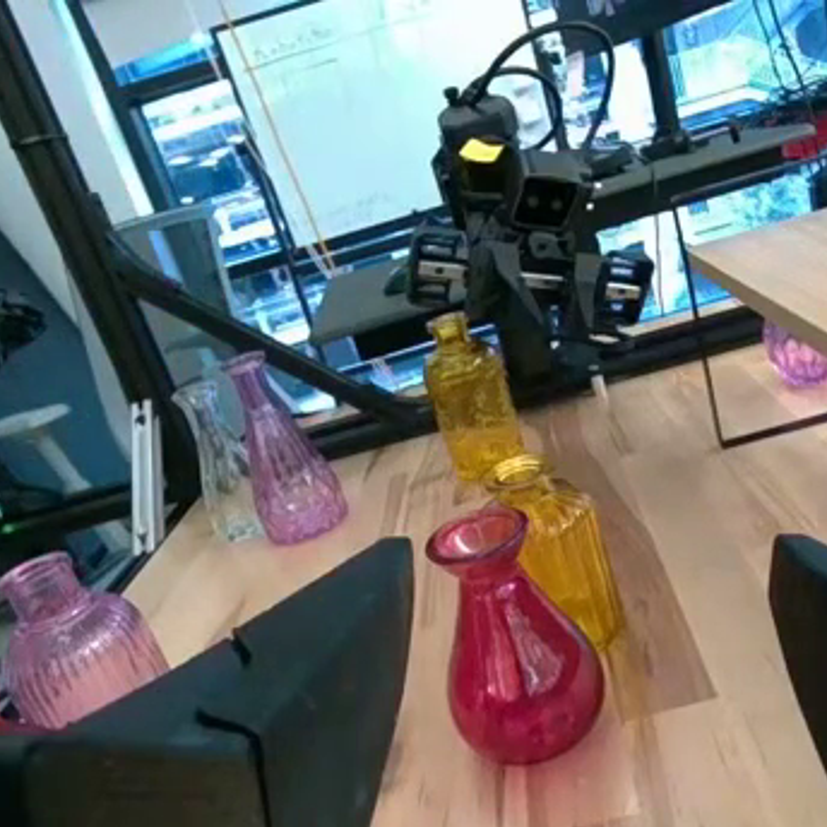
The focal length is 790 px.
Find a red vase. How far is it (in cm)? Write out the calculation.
Location: (527, 681)
Edges: (443, 526), (557, 754)
Size in the image = sqrt((557 - 443)^2 + (754 - 526)^2) = 255 px
True size ≈ 10.4 cm
Depth = focal length * true size / size in the image = 790 * 10.4 / 255 = 32.2 cm
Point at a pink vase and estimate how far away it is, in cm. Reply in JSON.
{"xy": [85, 652], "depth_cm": 33.9}
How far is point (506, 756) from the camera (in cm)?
32.0
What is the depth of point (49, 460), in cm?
162.3
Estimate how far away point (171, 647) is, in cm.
51.0
